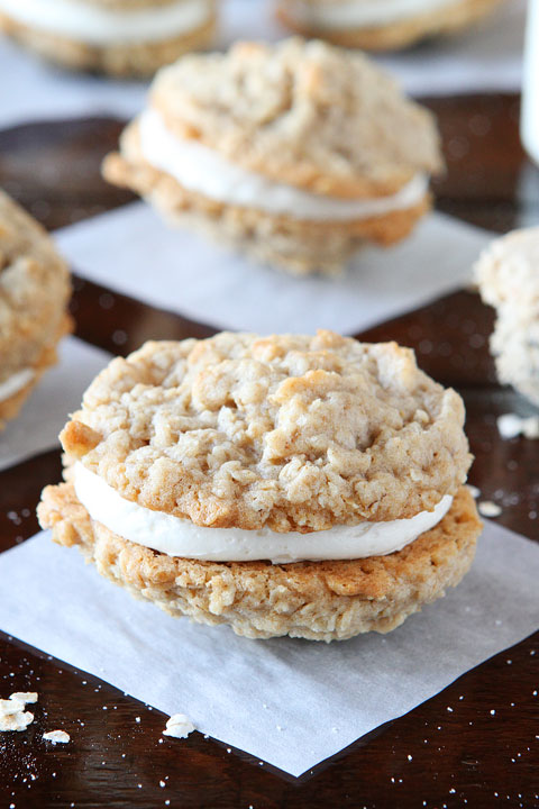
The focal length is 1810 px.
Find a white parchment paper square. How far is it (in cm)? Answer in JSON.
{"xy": [268, 290], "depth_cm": 44.7}
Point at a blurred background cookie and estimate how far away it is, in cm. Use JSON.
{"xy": [282, 153], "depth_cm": 41.8}
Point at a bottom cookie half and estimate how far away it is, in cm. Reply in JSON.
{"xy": [277, 584], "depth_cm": 29.1}
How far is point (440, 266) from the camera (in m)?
0.46
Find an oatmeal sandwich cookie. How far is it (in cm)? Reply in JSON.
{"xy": [271, 483], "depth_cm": 28.9}
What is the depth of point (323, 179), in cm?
41.8
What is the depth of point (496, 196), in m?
0.51
